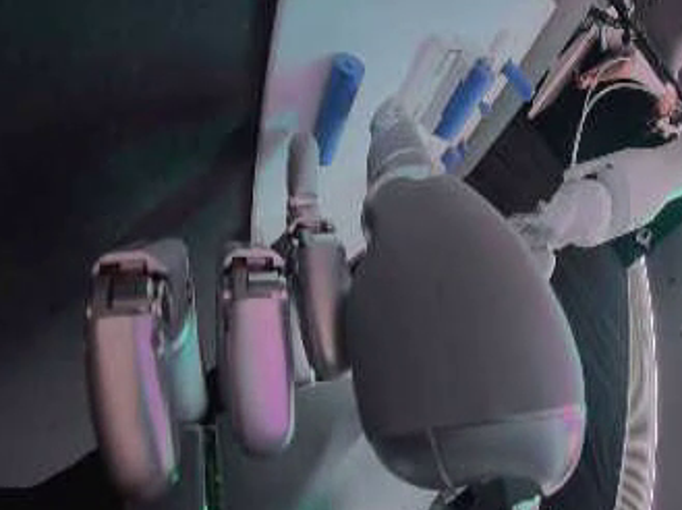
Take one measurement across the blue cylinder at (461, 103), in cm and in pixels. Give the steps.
True size ≈ 6.1 cm
Edges: (441, 135), (488, 64)
Size in the image = √((488 - 441)² + (135 - 64)²) = 85 px
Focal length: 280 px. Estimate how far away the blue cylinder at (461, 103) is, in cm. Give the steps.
Depth = focal length × true size / size in the image = 280 × 6.1 / 85 = 20.1 cm
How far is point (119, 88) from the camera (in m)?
0.07
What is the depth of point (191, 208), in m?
0.12
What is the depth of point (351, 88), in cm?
11.8
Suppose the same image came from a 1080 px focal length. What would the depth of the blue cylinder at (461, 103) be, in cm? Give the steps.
Depth = focal length × true size / size in the image = 1080 × 6.1 / 85 = 77.5 cm
